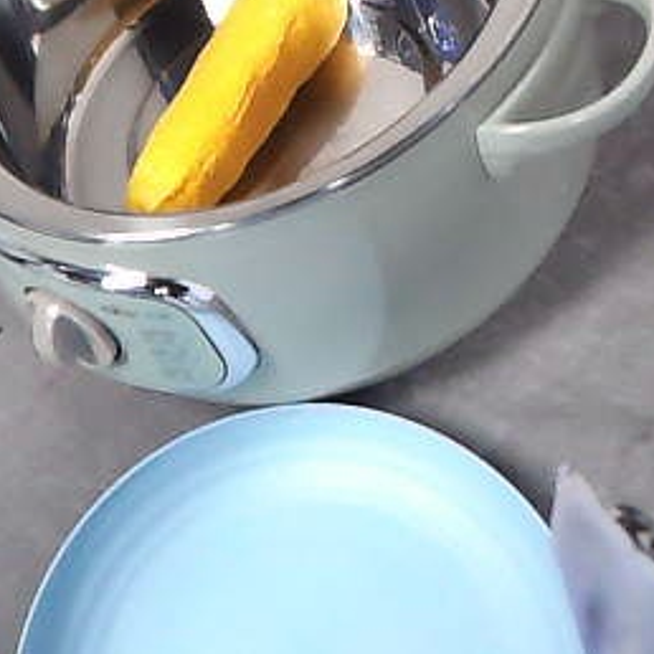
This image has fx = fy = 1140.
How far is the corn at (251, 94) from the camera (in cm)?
45.2
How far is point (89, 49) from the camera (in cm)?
50.4
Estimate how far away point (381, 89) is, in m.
0.474
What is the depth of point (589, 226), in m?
0.449
